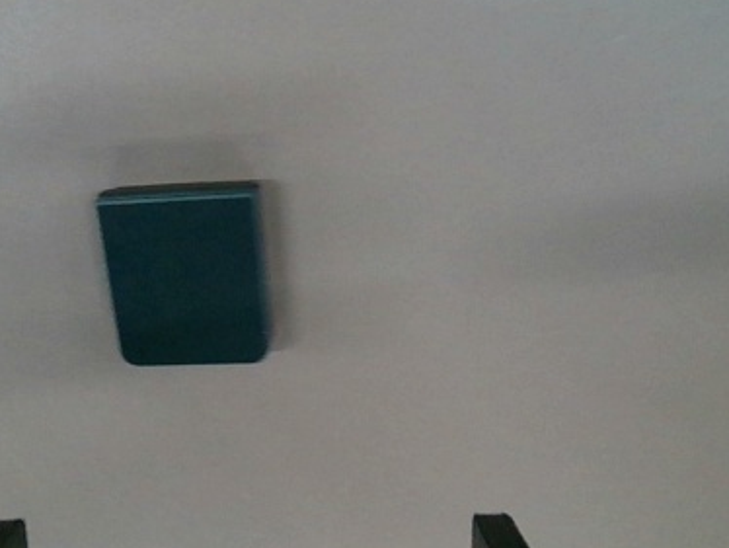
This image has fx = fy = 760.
Prompt: Tell me which of the spot at [650, 92] and the spot at [115, 420] sits nearer to the lens. Answer in JSON.
Response: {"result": "spot at [650, 92]"}

Prompt: If you stretched a string from the spot at [115, 420] straight to the spot at [650, 92], how long would it be in m? Answer in JSON.
Response: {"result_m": 0.290}

Prompt: Checking: how far is the spot at [254, 116] from my camera right now in m? Answer in JSON.
Response: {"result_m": 0.322}

Prompt: Say the depth of the spot at [449, 478]. Give it in m. Answer in JSON.
Response: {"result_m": 0.385}

